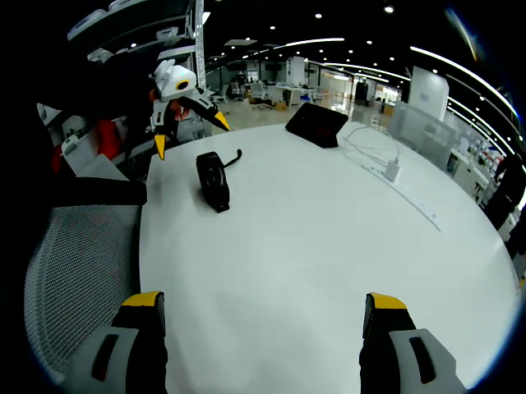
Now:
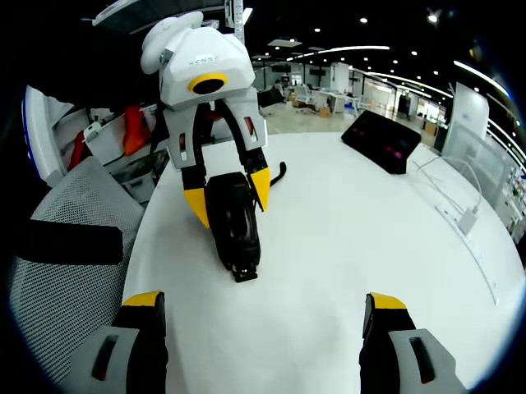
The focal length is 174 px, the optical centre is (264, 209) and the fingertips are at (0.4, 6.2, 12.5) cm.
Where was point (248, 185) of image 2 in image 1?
[219, 158]
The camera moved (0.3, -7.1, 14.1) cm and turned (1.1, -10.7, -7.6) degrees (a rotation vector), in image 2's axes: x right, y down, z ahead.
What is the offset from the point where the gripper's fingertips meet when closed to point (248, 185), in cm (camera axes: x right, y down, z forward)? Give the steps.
Same point in image 1: (219, 158)
Lens distortion: too large to triangulate
Depth ≈ 17.0 cm
Right of the camera = (x − centre x) × depth / focal length = (248 − 264) × 17.0 / 174 = -1.6 cm
Down from the camera = (y − centre y) × depth / focal length = (185 − 209) × 17.0 / 174 = -2.3 cm
Offset = (right, down, depth) − fingertips = (-1.6, -2.3, 17.0) − (0.4, 6.2, 12.5) = (-2.0, -8.5, 4.5) cm
Between the fingers? no
